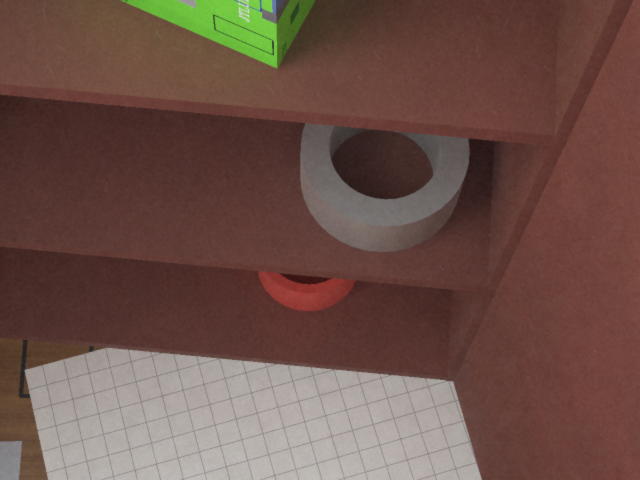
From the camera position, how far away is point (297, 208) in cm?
87.4

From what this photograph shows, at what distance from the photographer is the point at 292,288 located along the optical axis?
105.1cm

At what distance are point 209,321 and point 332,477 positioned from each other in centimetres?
17.3

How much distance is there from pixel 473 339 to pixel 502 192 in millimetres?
178

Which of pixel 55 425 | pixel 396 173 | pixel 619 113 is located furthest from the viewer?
pixel 55 425

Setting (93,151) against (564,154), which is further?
(93,151)

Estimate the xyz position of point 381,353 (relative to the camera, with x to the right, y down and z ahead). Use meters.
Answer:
(0.054, 0.099, 1.081)

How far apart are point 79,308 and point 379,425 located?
282 mm

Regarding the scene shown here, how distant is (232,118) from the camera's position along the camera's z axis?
2.950 ft

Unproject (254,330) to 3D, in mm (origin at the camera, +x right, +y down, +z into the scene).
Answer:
(-57, 79, 1086)

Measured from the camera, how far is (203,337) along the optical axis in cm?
108.3

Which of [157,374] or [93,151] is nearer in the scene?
[93,151]

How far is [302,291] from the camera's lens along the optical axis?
3.445 ft

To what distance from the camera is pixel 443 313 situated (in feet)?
3.596

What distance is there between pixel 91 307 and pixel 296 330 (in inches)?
7.15

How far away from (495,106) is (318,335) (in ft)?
1.569

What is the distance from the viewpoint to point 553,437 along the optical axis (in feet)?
2.598

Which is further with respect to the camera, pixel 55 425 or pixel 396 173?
pixel 55 425

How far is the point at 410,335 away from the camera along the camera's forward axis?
1.088 meters

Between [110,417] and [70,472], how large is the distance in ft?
0.186

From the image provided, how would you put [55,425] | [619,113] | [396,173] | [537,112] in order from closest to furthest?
[619,113]
[537,112]
[396,173]
[55,425]

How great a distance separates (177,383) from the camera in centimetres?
108.0

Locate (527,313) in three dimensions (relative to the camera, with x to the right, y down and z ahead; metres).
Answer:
(0.132, 0.047, 0.788)
